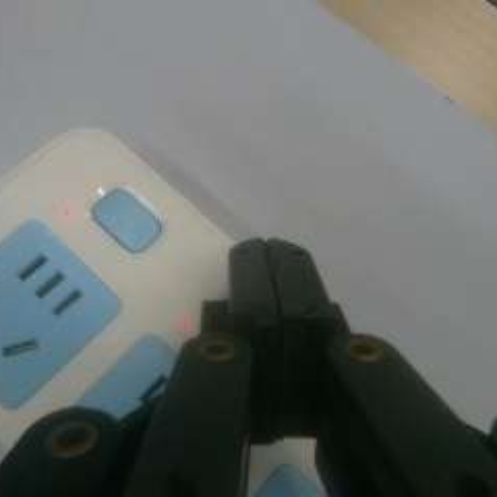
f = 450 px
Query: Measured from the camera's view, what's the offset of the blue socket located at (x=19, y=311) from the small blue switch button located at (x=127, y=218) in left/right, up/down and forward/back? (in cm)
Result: left by 2.3 cm, down by 2.3 cm, back by 1.2 cm
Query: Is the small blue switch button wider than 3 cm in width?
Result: nope
